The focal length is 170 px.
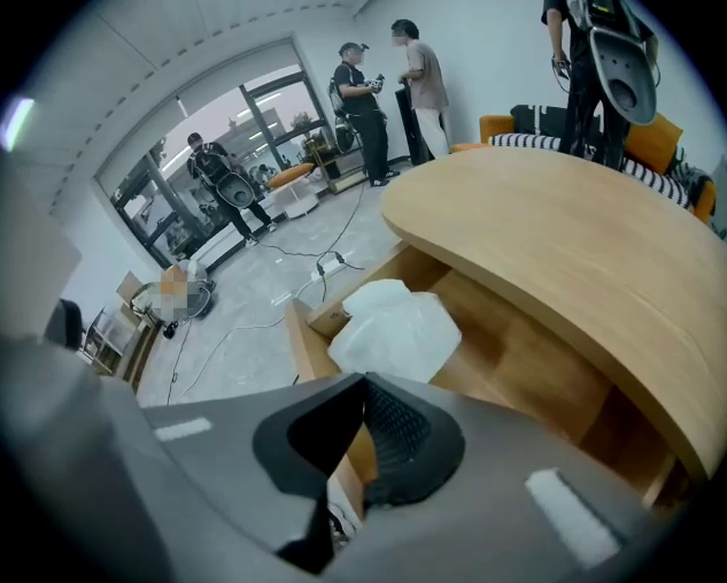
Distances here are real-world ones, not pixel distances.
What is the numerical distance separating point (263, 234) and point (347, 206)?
1.37 m

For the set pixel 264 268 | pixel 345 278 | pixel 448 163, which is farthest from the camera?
pixel 264 268

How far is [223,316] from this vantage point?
1.10 m

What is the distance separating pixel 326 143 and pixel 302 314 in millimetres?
3117

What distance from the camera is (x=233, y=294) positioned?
1268 millimetres

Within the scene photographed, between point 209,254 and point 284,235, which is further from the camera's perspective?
point 209,254

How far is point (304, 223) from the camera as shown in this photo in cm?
174.4

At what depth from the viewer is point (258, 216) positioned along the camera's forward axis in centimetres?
195.0

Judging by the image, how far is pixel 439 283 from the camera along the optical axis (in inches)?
9.32

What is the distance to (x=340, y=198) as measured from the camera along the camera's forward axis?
6.426 ft

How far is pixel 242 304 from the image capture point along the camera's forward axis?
3.605 feet

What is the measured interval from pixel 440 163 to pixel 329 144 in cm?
231.6

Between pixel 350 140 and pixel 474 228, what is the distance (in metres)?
2.23

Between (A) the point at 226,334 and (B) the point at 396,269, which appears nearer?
(B) the point at 396,269

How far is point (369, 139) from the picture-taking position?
1.47 m

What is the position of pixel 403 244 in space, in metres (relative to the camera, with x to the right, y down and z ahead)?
(0.051, -0.060, 0.213)

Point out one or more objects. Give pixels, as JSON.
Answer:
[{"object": "table", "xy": [570, 250]}, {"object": "bag", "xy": [391, 331]}]

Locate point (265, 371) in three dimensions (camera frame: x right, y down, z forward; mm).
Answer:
(-412, 341, 644)
